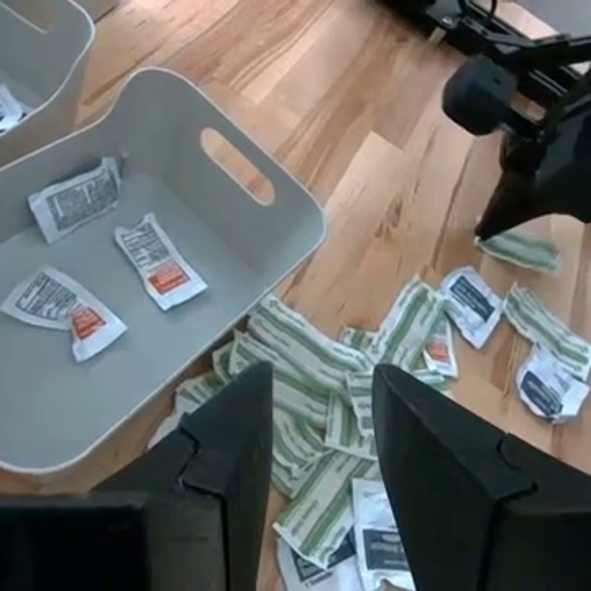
Operator: Along the tool's pointing axis, how far past the tip is the narrow pale green-white strip packet at column 540, row 327, in cm?
Robot: Something like 28.5 cm.
Operator: Lateral shift needed to align the end effector with the narrow pale green-white strip packet at column 540, row 327, in cm?
Robot: That's 19.8 cm to the right.
